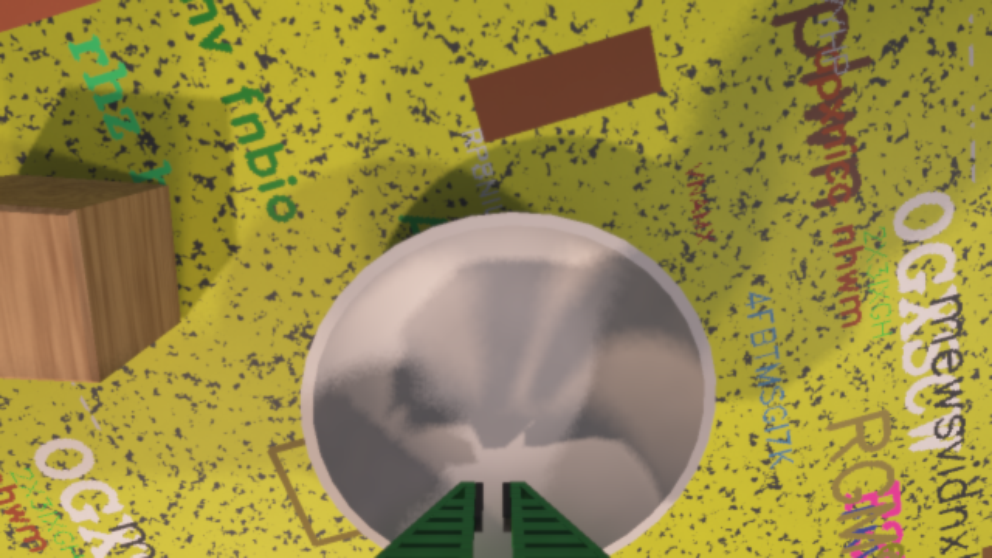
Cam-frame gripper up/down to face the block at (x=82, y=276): up
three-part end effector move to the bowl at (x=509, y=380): right: 0.5cm, up: 2.7cm, forward: 1.5cm
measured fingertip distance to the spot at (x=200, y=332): 9.6cm
